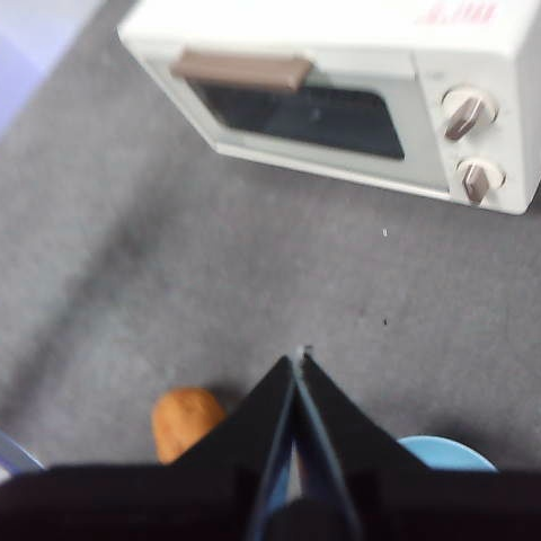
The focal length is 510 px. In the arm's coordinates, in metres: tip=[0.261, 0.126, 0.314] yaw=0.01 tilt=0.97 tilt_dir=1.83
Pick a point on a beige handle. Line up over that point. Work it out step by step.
Beige handle: at (282, 73)
Spot straight below the gripper: (435, 509)
Error right in the picture: about -0.050 m
Error up in the picture: about 0.265 m
Picture right, in the arm's axes = (cos(yaw), sin(yaw)) = (cos(0.01), sin(0.01)) = (1.000, 0.010)
Picture up, in the arm's axes = (-sin(yaw), cos(yaw)) = (-0.010, 1.000)
Move = error right * picture right + error up * picture up = -0.050 * (1.000, 0.010) + 0.265 * (-0.010, 1.000) = (-0.053, 0.265) m
Target = tip + move = (0.261, 0.126) + (-0.053, 0.265) = (0.208, 0.391) m
Length of the move = sqrt((-0.053)^2 + 0.265^2) = 0.270 m
Lined up already (within 0.02 m)? 0.270 >= 0.02, so no
